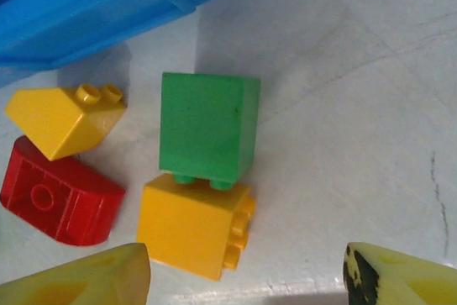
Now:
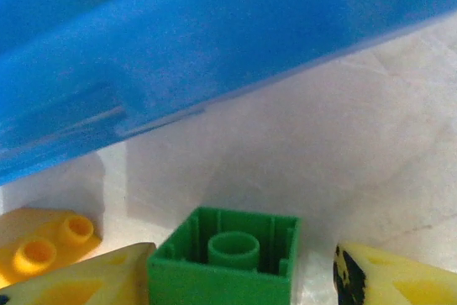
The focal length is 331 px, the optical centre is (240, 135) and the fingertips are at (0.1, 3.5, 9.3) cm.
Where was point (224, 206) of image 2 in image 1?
[212, 73]
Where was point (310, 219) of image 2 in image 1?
[265, 78]
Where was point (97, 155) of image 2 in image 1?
[127, 44]
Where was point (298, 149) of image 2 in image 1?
[259, 30]
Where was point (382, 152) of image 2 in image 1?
[311, 29]
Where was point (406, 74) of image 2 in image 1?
out of view
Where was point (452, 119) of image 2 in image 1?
[351, 4]
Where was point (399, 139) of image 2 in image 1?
[320, 19]
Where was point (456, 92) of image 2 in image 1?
out of view
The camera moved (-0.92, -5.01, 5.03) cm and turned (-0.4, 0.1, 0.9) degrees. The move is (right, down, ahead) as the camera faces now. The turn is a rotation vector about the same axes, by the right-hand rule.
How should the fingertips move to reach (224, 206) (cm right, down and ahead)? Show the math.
Same point in image 1: (212, 73)
Lens distortion: small
Corrected for the turn = (212, 73) rotated by (0.4, -0.1, -0.9) degrees = (210, 71)
Disparity in y = 71 - 206 = -135 px
Pixels from centre = 71 - 135 = -64 px
Depth = (focal length * move down - pixels from centre * move ahead) / disparity = (331 * (-5.01) - (-64) * 5.03) / (-135) = (-1658.31 - (-321.92)) / (-135) = -1336.39 / (-135) = 9.9 cm
Right of the camera = (x - centre x) * depth / focal length = (224 - 240) * 9.9 / 331 = -0.5 cm
Down from the camera = (y - centre y) * depth / focal length = (206 - 135) * 9.9 / 331 = 2.1 cm
From the fingertips = (right, down, depth) - fingertips = (-0.5, 2.1, 9.9) - (0.1, 3.5, 9.3) = (-0.6, -1.4, 0.6) cm
Would the fingertips close on that exact spot? maybe
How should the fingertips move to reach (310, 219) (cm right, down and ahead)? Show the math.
Same point in image 1: (265, 78)
Lens distortion: small
Corrected for the turn = (265, 78) rotated by (0.4, -0.1, -0.9) degrees = (264, 75)
Disparity in y = 75 - 219 = -144 px
Pixels from centre = 75 - 135 = -60 px
Depth = (focal length * move down - pixels from centre * move ahead) / disparity = (331 * (-5.01) - (-60) * 5.03) / (-144) = (-1658.31 - (-301.8)) / (-144) = -1356.51 / (-144) = 9.4 cm
Right of the camera = (x - centre x) * depth / focal length = (310 - 240) * 9.4 / 331 = 2.0 cm
Down from the camera = (y - centre y) * depth / focal length = (219 - 135) * 9.4 / 331 = 2.4 cm
From the fingertips = (right, down, depth) - fingertips = (2.0, 2.4, 9.4) - (0.1, 3.5, 9.3) = (1.9, -1.1, 0.1) cm
Would the fingertips close on that exact spot? maybe
